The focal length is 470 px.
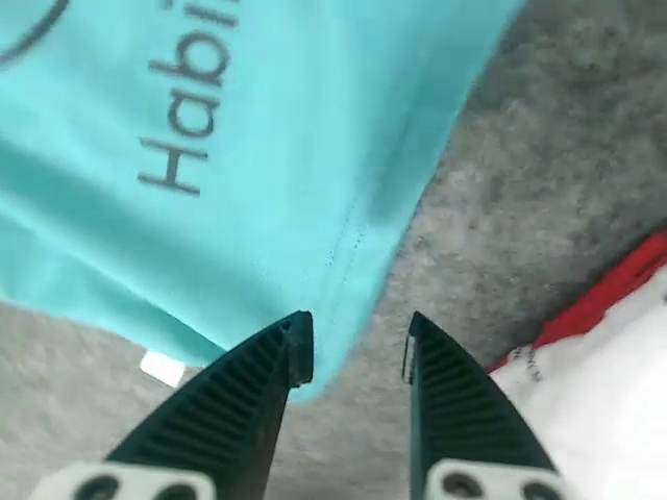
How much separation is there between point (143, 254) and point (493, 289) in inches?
4.96

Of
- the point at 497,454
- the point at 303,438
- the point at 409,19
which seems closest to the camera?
the point at 497,454

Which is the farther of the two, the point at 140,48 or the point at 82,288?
the point at 82,288

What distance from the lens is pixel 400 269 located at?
16.6cm

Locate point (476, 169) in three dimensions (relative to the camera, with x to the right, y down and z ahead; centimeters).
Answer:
(4.0, -2.5, 14.2)

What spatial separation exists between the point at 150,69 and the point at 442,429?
0.119 m

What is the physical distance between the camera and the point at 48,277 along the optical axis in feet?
0.581

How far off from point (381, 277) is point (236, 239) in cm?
5.3

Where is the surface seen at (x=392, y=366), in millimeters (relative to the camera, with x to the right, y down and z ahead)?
(20, 48, 195)

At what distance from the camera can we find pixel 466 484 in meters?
0.074

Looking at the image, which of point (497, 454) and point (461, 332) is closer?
point (497, 454)

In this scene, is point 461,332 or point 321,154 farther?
point 461,332

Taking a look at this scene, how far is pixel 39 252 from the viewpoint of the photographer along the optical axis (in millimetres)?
171

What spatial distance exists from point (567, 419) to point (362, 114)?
110mm

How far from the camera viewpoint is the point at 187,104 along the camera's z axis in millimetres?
137

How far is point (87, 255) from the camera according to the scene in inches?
6.71

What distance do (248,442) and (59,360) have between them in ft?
0.520

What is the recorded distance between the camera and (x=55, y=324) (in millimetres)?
192

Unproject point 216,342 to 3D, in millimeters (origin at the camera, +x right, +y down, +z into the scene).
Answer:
(-52, 37, 192)

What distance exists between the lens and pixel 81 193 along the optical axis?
15.5cm

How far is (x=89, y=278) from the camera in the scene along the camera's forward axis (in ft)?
0.579

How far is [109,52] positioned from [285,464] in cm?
19.9

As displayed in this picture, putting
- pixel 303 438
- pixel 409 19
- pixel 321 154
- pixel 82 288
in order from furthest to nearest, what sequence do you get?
pixel 303 438 → pixel 82 288 → pixel 321 154 → pixel 409 19
